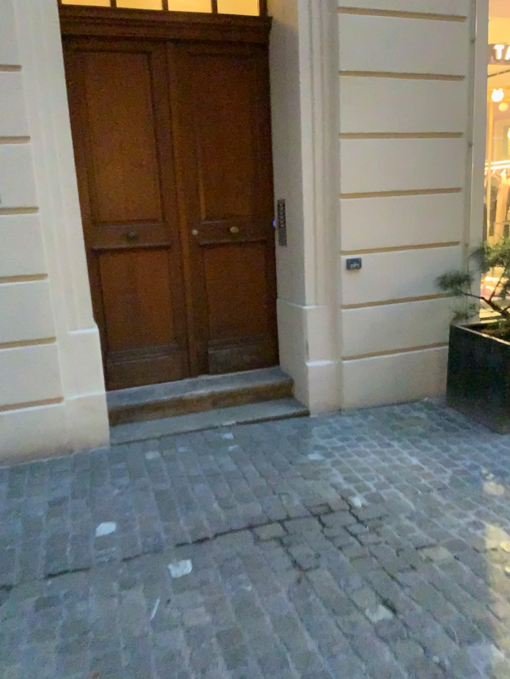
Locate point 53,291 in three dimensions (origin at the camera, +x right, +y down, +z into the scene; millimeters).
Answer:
(-1175, -236, 3330)

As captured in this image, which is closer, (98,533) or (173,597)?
(173,597)

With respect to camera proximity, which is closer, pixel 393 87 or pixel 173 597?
pixel 173 597

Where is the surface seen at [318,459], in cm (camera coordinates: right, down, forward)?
(38, 75, 334)

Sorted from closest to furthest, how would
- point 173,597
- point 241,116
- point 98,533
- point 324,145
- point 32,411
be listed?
1. point 173,597
2. point 98,533
3. point 32,411
4. point 324,145
5. point 241,116

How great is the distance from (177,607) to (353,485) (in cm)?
125

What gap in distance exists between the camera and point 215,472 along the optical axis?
3.19 metres

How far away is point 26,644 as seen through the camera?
1930 millimetres

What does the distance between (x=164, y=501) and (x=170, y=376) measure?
145cm

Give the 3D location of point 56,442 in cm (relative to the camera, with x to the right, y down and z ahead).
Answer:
(-120, 67, 344)

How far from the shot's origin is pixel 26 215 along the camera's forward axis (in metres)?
3.20

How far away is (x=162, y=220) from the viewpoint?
4023 mm

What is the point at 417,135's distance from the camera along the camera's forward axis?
389 cm

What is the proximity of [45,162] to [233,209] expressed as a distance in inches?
56.3

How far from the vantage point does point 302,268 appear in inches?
154

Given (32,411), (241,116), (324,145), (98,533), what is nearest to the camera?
(98,533)

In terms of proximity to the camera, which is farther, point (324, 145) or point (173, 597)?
point (324, 145)

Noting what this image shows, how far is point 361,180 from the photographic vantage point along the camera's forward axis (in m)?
3.81

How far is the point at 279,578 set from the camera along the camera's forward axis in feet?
7.25

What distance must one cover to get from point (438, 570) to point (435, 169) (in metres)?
2.78

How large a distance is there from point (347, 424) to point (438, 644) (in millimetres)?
2071

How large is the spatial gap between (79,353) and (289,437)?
4.65ft

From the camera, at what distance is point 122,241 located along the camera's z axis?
396cm
